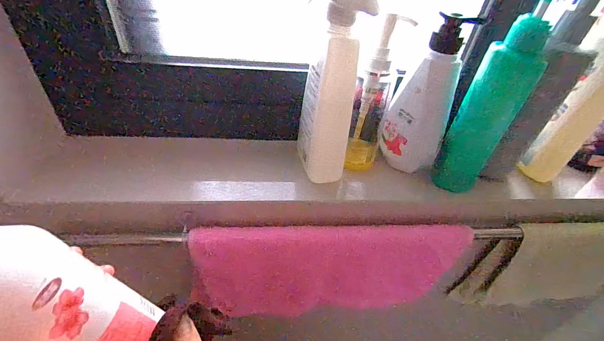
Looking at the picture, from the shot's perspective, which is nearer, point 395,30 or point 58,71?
point 395,30

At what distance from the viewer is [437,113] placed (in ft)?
1.263

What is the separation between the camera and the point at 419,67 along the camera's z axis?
0.354 metres

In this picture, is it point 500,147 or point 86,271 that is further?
point 500,147

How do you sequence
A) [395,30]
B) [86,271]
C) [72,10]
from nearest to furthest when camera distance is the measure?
[86,271] → [395,30] → [72,10]

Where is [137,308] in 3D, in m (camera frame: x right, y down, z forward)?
(-0.125, 0.105, 0.239)

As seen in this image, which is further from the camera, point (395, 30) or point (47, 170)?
point (47, 170)

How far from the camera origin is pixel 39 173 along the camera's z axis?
42.4cm

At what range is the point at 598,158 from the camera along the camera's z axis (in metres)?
0.461

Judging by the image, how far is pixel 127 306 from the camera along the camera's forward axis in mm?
232

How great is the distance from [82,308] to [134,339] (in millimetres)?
48

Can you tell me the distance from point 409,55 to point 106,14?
0.368 metres

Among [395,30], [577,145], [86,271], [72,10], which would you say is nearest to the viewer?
[86,271]

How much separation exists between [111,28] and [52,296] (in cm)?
33.5

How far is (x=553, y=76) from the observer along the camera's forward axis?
355 mm

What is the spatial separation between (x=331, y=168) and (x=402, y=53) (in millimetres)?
158

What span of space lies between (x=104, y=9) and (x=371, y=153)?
14.92 inches

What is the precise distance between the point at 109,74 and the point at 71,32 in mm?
57

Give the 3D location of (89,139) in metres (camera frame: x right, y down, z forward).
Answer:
(-0.287, -0.042, 0.427)

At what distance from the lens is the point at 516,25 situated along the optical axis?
31.0 centimetres

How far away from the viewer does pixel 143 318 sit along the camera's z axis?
0.782ft

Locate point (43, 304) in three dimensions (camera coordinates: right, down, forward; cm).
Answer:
(-15.1, 7.8, 18.6)

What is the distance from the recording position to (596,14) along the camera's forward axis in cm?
31.2
